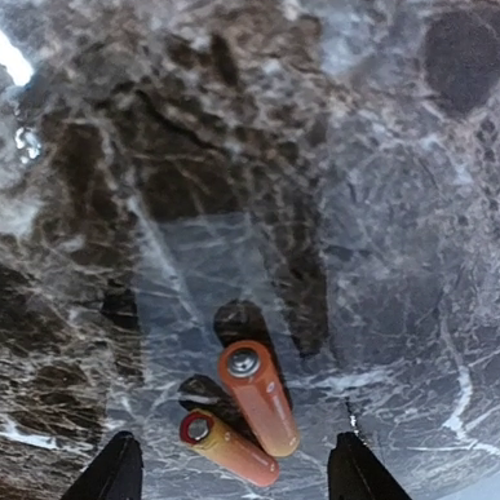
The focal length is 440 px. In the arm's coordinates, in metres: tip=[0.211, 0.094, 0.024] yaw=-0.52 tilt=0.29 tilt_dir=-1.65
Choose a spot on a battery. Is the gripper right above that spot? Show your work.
Battery: at (250, 376)
Spot straight below the gripper: (234, 433)
Error right in the image ≈ 0.003 m
Error up in the image ≈ 0.029 m
Image right, in the arm's axes = (cos(yaw), sin(yaw)) = (cos(-0.52), sin(-0.52)) = (0.868, -0.497)
Image up, in the arm's axes = (-sin(yaw), cos(yaw)) = (0.497, 0.868)
Move = error right · image right + error up · image up = 0.003 · (0.868, -0.497) + 0.029 · (0.497, 0.868) = (0.017, 0.024) m
New position = tip + move = (0.211, 0.094) + (0.017, 0.024) = (0.228, 0.118) m
Distance to move = √(0.017² + 0.024²) = 0.029 m
Lined up (within 0.02 m)? 0.029 ≥ 0.02, so no
